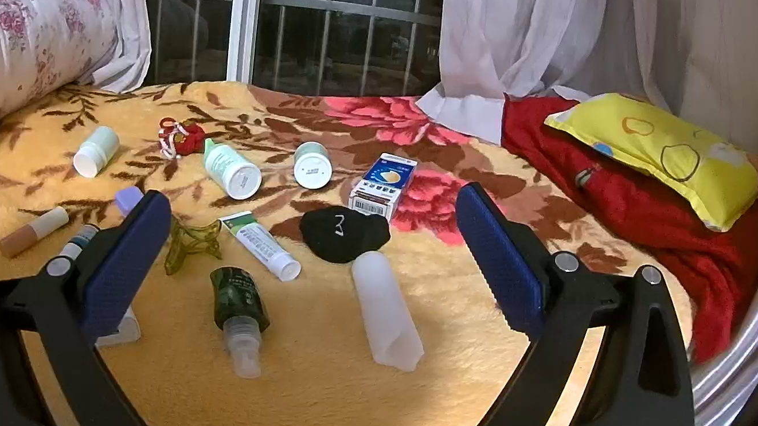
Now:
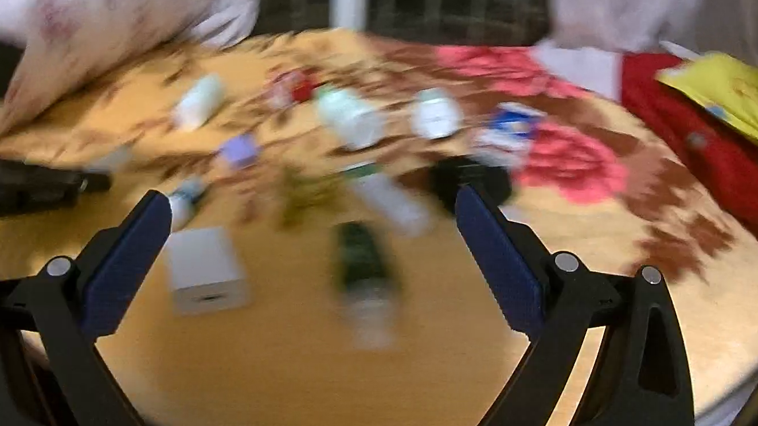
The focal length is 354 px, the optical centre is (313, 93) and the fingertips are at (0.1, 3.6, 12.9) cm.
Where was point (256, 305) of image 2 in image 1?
[145, 341]
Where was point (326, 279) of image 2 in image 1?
[207, 318]
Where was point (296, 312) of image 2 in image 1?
[183, 346]
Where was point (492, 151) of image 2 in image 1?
[367, 200]
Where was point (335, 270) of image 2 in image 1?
[215, 310]
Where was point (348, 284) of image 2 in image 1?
[225, 322]
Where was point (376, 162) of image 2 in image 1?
[255, 212]
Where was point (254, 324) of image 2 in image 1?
[147, 356]
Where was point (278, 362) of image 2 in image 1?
[170, 388]
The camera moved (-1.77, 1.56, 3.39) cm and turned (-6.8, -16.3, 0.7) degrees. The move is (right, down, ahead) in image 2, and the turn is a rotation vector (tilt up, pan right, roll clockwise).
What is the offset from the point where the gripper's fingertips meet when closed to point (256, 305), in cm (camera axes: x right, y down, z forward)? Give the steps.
Same point in image 1: (145, 341)
Lens distortion: too large to triangulate
Depth by eye ≈ 16.6 cm
Right of the camera ≈ -3.1 cm
Down from the camera ≈ 11.6 cm
From the fingertips = (right, down, depth) − fingertips = (-3.1, 11.6, 16.6) − (0.1, 3.6, 12.9) = (-3.2, 8.0, 3.7) cm
Is that point where the fingertips would close? no
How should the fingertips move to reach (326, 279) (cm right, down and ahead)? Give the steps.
Same point in image 1: (207, 318)
Lens distortion: too large to triangulate
Depth by eye ≈ 18.8 cm
Right of the camera ≈ 0.7 cm
Down from the camera ≈ 11.0 cm
From the fingertips = (right, down, depth) − fingertips = (0.7, 11.0, 18.8) − (0.1, 3.6, 12.9) = (0.6, 7.4, 5.9) cm
Is that point where the fingertips would close? no
